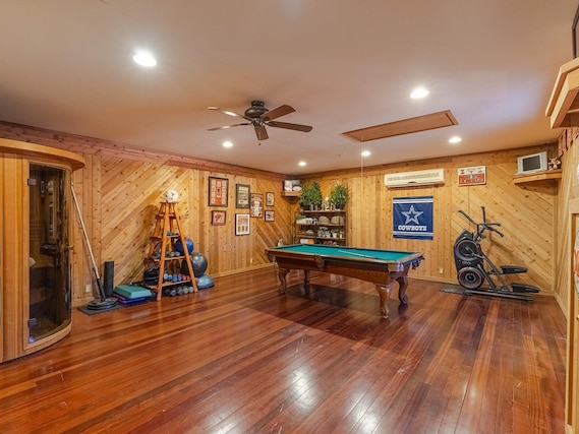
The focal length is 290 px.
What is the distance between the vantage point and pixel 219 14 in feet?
5.99

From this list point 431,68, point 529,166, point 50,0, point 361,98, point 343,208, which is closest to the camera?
point 50,0

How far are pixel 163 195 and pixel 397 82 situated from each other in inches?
173

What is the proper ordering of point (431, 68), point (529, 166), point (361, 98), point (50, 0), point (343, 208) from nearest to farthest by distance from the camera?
point (50, 0) < point (431, 68) < point (361, 98) < point (529, 166) < point (343, 208)

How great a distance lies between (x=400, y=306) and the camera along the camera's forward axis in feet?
15.0

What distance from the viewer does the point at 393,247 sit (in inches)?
276

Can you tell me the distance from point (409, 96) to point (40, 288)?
4.65 m

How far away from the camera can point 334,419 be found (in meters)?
2.03

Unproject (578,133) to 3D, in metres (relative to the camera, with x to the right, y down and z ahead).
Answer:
(3.69, -1.07, 3.73)

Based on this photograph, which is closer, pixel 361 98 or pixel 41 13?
pixel 41 13

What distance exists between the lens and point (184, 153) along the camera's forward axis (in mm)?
5914

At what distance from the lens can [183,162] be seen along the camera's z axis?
609 centimetres

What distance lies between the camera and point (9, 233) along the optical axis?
278 cm

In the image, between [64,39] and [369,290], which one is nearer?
[64,39]

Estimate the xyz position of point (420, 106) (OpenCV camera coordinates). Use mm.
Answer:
(1533, -1298, 3384)

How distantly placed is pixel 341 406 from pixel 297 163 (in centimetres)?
554

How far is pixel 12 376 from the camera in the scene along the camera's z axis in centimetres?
252

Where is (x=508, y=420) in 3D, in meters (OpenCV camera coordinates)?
(1.54, 1.44, 2.05)

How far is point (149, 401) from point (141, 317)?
2.05m

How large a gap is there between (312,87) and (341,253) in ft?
9.54

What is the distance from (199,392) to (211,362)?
48cm

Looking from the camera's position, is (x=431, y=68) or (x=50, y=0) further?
(x=431, y=68)

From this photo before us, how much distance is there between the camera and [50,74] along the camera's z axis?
2.56 metres
